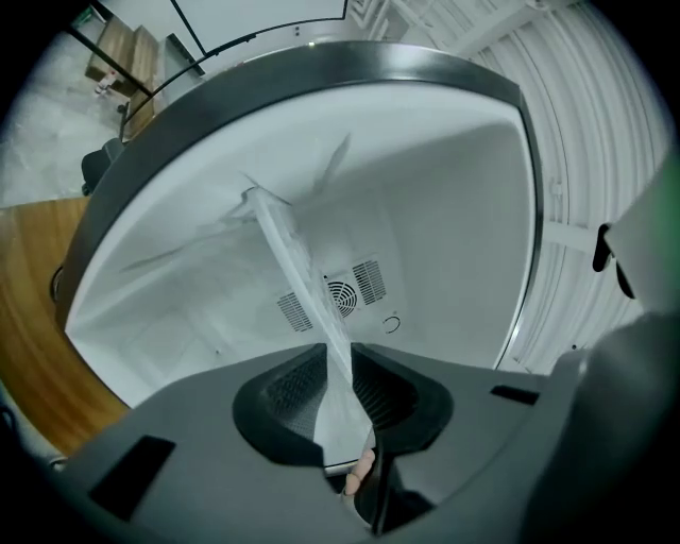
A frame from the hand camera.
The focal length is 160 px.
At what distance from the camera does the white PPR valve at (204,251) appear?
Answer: no white PPR valve in this image
Report the point-to-point distance between the fan grille at (342,295) and the spot at pixel (219,321).
Answer: approximately 24.8 cm
